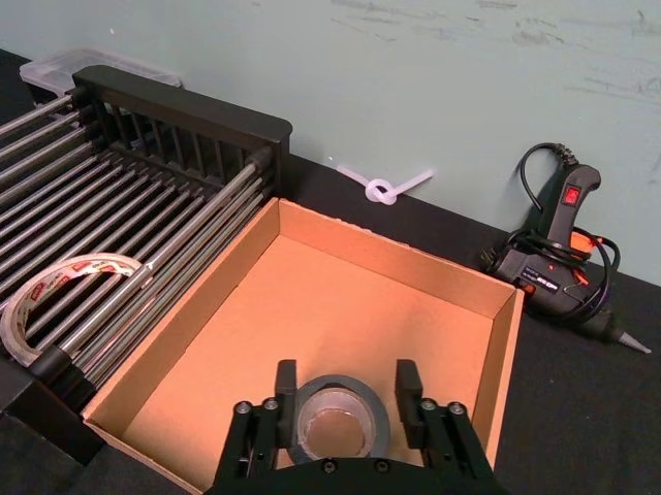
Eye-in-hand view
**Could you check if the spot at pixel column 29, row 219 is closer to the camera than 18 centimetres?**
No

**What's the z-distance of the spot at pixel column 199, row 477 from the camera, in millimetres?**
224 millimetres

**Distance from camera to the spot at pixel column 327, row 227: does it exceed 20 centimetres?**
Yes

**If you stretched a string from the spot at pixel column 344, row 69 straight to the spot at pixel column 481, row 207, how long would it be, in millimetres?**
174 millimetres

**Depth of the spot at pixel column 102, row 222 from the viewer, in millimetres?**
348 millimetres

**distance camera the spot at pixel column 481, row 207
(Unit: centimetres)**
37.3 centimetres

